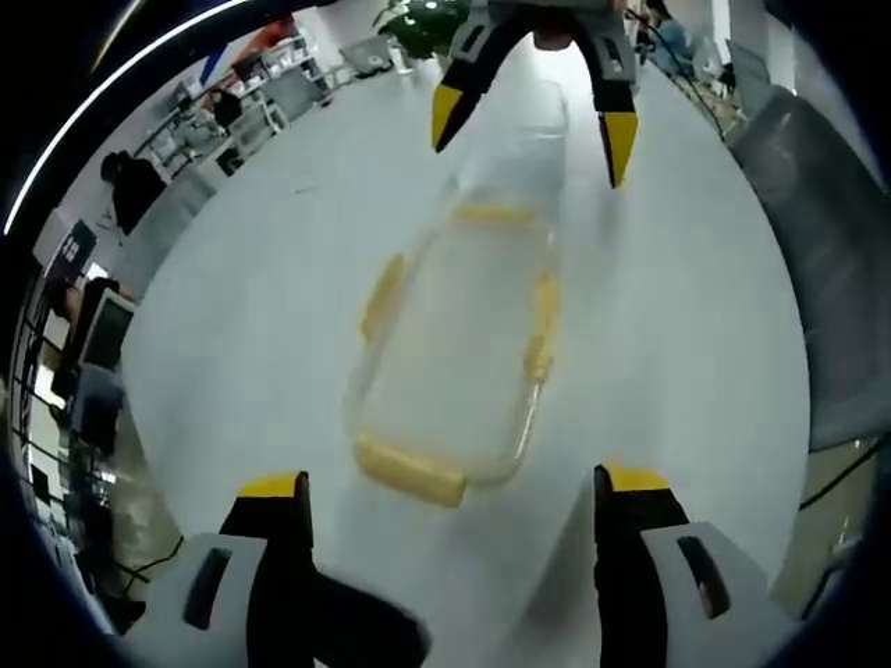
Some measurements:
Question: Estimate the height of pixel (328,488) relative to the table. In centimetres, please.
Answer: 0.0 centimeters

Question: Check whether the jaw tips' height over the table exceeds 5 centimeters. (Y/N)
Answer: N

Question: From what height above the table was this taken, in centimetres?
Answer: 15.8 centimeters

